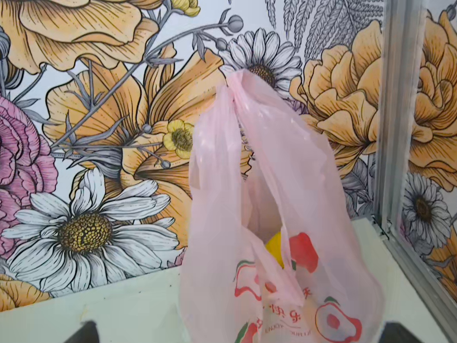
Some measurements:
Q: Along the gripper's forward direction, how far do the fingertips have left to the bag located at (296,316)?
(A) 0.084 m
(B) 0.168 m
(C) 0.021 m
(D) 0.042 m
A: (B) 0.168 m
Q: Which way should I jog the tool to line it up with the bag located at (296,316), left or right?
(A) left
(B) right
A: (B) right
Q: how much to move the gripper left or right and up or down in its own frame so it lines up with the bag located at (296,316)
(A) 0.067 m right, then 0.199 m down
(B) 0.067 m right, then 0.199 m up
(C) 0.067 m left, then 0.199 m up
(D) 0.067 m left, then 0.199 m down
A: (A) 0.067 m right, then 0.199 m down
